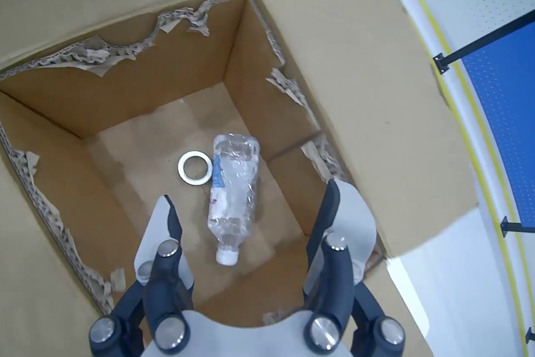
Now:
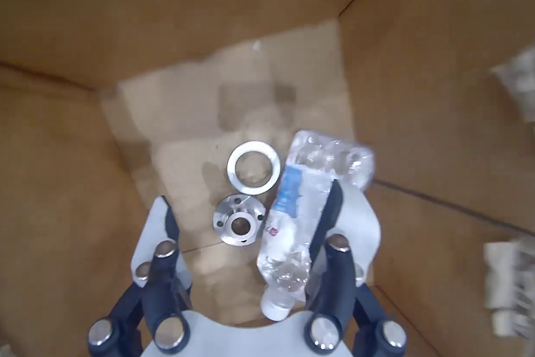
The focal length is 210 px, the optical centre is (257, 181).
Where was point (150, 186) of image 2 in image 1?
[126, 194]
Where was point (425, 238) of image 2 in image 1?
[295, 173]
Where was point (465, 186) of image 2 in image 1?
[288, 133]
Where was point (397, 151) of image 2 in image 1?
[267, 134]
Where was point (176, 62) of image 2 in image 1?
[136, 115]
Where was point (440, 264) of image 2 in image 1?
[305, 181]
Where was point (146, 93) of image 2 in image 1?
[117, 136]
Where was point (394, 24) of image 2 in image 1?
[242, 77]
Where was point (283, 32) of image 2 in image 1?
[196, 91]
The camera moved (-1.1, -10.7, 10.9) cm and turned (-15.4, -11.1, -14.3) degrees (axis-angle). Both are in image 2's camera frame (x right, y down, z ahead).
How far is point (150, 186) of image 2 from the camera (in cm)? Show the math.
Same point in image 1: (126, 194)
Lens distortion: small
Corrected for the turn = (126, 194) rotated by (15.4, 11.1, 14.3) degrees = (181, 112)
Parallax in y = 112 - 186 = -74 px
Pixels from centre = 112 - 181 = -69 px
Depth = (focal length * move down - pixels from centre * move ahead) / parallax = (210 * (-10.7) - (-69) * 10.9) / (-74) = (-2247 - (-752.1)) / (-74) = -1494.9 / (-74) = 20.2 cm
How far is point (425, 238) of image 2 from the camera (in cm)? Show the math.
Same point in image 1: (295, 173)
Lens distortion: too large to triangulate
Depth by eye: about 15.4 cm
